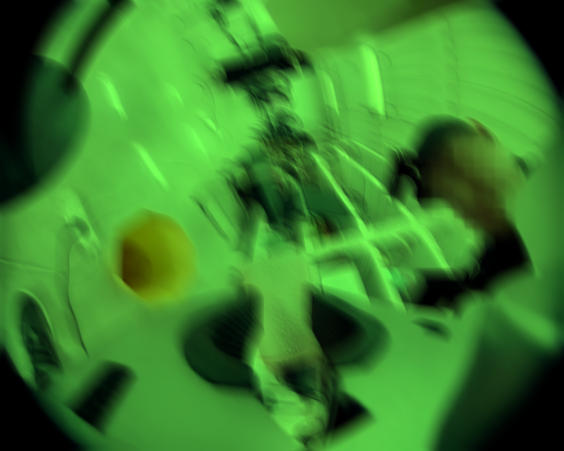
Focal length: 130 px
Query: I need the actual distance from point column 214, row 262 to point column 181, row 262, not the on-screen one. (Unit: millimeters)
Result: 513
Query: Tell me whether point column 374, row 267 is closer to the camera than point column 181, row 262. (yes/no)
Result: no
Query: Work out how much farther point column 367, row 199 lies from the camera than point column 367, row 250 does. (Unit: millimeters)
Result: 749
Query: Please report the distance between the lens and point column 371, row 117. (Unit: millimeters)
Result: 2447
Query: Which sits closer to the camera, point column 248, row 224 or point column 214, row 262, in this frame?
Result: point column 214, row 262
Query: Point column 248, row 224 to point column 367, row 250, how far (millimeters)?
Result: 1146
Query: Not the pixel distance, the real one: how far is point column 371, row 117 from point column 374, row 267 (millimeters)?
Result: 3826
